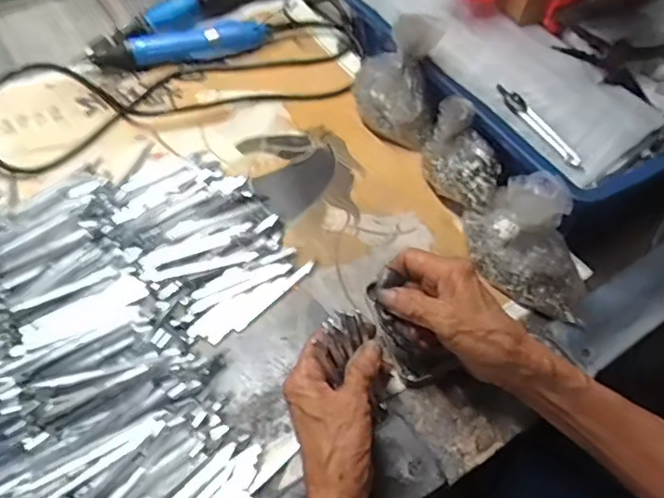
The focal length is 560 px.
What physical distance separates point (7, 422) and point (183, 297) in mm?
147

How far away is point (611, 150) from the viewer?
18.00 inches

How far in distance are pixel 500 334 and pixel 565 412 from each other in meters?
0.073

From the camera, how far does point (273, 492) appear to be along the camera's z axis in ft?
1.272

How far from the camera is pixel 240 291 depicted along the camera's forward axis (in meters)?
0.489

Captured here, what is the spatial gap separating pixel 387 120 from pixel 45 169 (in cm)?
36.1

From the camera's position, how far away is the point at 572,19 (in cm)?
50.2

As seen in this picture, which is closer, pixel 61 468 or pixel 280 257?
pixel 61 468

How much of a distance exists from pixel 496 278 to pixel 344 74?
1.107ft

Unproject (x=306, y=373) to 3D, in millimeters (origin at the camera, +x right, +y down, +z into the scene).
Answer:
(-16, 81, 368)

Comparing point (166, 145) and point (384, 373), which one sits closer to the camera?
point (384, 373)

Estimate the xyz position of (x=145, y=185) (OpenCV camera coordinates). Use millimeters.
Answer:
(-185, -64, 562)

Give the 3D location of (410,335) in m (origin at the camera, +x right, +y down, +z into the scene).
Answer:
(0.056, 0.061, 0.395)

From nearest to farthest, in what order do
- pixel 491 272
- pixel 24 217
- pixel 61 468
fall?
1. pixel 61 468
2. pixel 491 272
3. pixel 24 217

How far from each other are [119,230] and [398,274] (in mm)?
263

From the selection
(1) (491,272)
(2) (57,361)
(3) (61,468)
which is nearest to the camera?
(3) (61,468)

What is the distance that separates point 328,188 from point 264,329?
0.545 feet

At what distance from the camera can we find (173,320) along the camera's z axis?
18.46 inches

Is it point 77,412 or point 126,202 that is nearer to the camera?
point 77,412

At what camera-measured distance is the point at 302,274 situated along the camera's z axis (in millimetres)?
498

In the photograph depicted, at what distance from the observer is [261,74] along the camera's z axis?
684mm

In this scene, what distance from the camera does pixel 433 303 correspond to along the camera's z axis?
0.371 metres

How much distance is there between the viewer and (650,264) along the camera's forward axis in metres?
0.475
